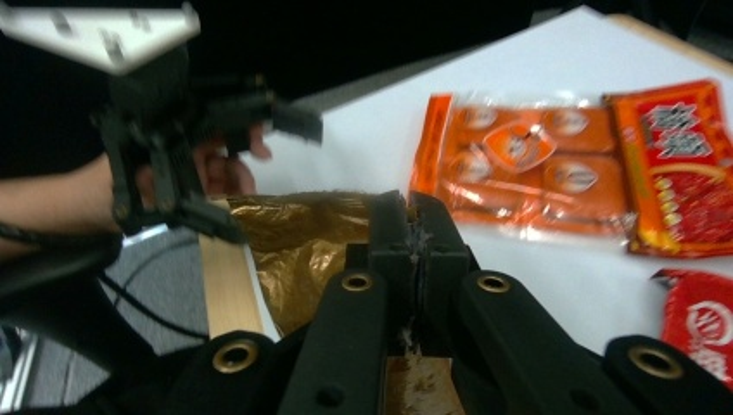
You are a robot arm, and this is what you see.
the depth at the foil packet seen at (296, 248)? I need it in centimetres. Estimated at 11 centimetres.
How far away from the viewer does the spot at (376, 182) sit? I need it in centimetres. Roughly 37 centimetres.
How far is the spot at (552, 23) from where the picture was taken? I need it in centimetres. 48 centimetres or so.
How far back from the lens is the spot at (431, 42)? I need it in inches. 48 inches.
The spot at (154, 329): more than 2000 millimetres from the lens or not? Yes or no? no
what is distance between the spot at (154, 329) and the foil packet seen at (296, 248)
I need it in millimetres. Roughly 1155 millimetres in a straight line.
